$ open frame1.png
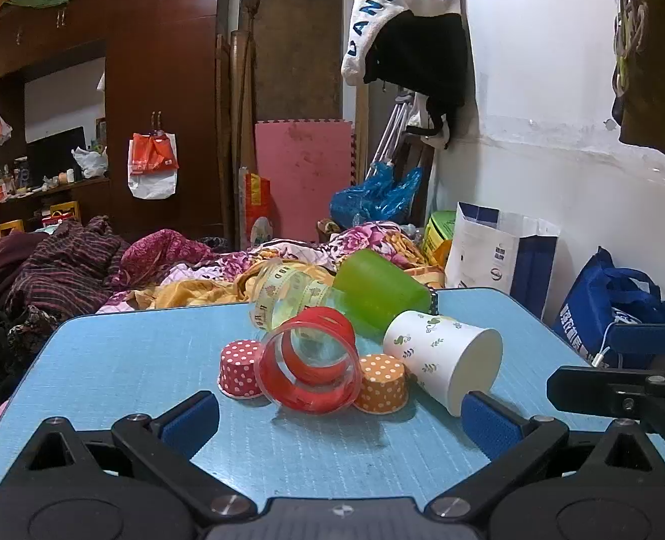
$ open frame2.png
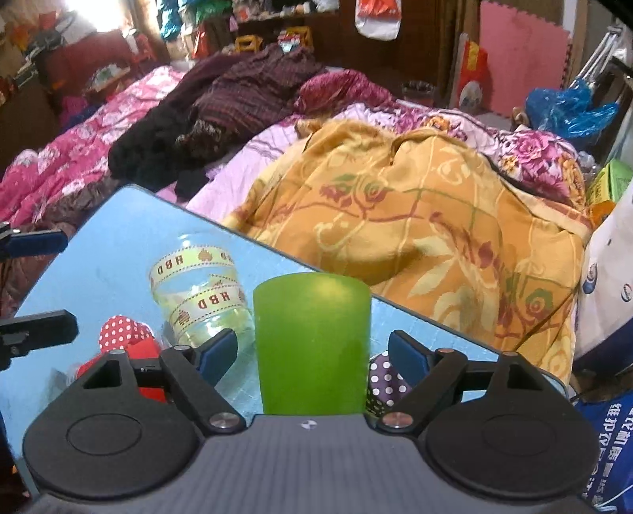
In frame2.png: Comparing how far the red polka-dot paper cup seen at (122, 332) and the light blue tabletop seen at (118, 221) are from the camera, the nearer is the red polka-dot paper cup.
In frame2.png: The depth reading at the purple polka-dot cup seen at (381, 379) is 0.16m.
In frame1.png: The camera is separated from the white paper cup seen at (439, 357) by 0.25m.
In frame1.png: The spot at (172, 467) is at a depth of 0.07m.
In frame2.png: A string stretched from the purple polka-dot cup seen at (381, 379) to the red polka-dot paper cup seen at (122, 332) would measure 0.19m.
